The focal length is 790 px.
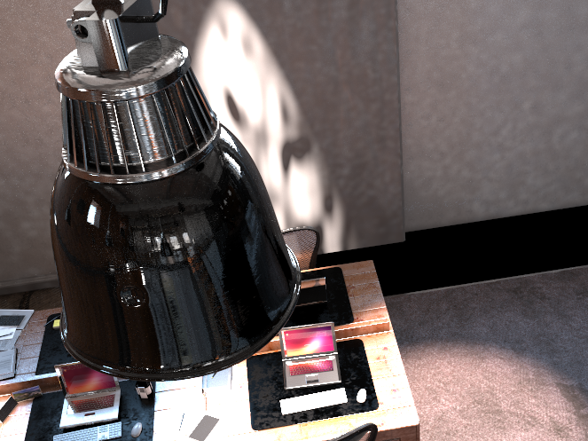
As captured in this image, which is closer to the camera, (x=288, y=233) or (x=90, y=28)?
(x=90, y=28)

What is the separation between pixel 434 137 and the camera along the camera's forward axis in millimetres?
7300

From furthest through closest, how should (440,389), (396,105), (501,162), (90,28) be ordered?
(501,162)
(396,105)
(440,389)
(90,28)

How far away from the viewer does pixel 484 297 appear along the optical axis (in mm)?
6936

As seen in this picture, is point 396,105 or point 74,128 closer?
point 74,128

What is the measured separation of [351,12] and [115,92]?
5.31m

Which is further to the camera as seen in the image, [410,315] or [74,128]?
[410,315]

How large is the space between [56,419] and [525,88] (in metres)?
4.82

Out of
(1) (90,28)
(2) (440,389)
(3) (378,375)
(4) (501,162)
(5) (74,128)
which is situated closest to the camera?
(1) (90,28)

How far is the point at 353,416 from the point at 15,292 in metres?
4.13

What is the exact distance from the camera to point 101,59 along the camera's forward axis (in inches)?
45.5

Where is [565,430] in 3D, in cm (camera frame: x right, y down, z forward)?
(200, 155, 565)

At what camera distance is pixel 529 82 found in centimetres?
706

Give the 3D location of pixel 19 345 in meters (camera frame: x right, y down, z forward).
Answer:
(-2.06, 0.94, 6.03)

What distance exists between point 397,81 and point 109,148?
561 centimetres

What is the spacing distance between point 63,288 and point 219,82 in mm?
5255

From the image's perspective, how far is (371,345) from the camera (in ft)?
18.3

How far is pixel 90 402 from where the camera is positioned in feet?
17.7

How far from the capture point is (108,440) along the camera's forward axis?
516cm

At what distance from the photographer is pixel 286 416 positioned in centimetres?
514

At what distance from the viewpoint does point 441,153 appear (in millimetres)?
7409

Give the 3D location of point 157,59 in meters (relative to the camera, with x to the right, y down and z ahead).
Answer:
(-0.20, -0.24, 1.18)

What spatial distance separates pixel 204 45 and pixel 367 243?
2.46 m
